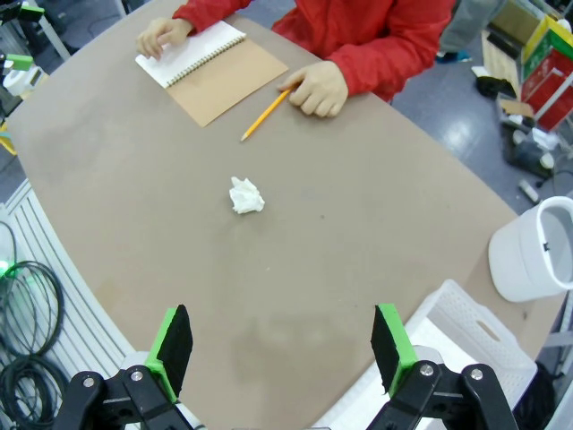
distance camera to the spot at (510,153) (mm) = 1555
farther from lens, the spot at (329,29) or the spot at (158,178) = spot at (329,29)
camera-to-spot at (475,45) distance (mm) = 1856
the spot at (148,298) depth (from camera) (mm) = 450
range the spot at (329,29) to the spot at (148,298) (mm) = 635
the spot at (98,350) vs the spot at (117,277) closest = spot at (117,277)
